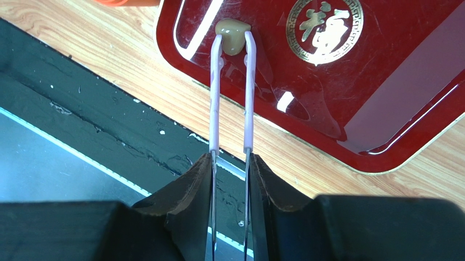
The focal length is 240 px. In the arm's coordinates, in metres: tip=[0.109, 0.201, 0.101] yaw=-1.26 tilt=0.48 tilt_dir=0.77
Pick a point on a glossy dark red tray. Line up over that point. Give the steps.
Glossy dark red tray: at (360, 80)
Spot straight below the gripper: (249, 108)
Offset right in the picture ~ 0.091 m
Offset up in the picture ~ 0.033 m
Picture right, in the arm's axes = (cos(yaw), sin(yaw)) = (cos(-1.26), sin(-1.26)) = (0.306, -0.952)
Picture up, in the arm's axes = (-sin(yaw), cos(yaw)) = (0.952, 0.306)
Move = offset right * picture right + offset up * picture up = 0.091 * (0.306, -0.952) + 0.033 * (0.952, 0.306) = (0.059, -0.077) m
New position = tip + move = (0.109, 0.201) + (0.059, -0.077) = (0.168, 0.124) m
Length of the move = sqrt(0.059**2 + (-0.077)**2) = 0.097 m
Lined up to begin with (within 0.02 m)? 0.097 >= 0.02, so no
